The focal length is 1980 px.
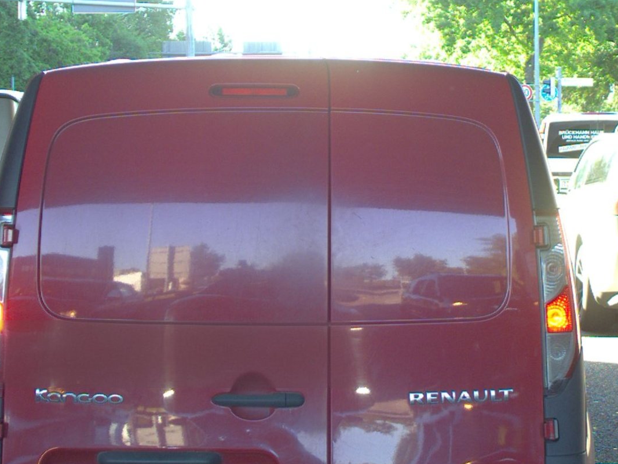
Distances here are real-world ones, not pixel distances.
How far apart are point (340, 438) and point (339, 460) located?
0.18 feet

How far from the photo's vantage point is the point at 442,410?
5039 millimetres

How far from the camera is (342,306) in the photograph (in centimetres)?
508

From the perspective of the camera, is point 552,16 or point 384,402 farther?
point 552,16

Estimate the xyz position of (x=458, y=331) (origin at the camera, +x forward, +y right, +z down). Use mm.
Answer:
(5126, 385, 254)

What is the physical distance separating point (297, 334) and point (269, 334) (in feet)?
0.25

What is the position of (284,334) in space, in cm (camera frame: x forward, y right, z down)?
(509, -6, 26)

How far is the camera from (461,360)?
16.8 feet

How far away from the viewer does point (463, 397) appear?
202 inches

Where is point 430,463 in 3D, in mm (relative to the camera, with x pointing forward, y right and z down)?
(5097, 312, 587)

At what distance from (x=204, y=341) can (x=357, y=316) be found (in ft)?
1.30

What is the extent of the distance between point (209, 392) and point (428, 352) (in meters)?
0.57

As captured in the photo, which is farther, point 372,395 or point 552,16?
point 552,16

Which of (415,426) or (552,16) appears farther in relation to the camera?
(552,16)

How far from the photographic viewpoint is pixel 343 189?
5093 mm

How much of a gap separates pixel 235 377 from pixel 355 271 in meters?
0.41

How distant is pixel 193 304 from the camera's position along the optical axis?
16.6ft

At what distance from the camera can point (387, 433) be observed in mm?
5098

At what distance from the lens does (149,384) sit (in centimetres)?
510

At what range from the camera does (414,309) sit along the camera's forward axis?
16.8ft

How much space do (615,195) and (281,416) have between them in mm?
11407
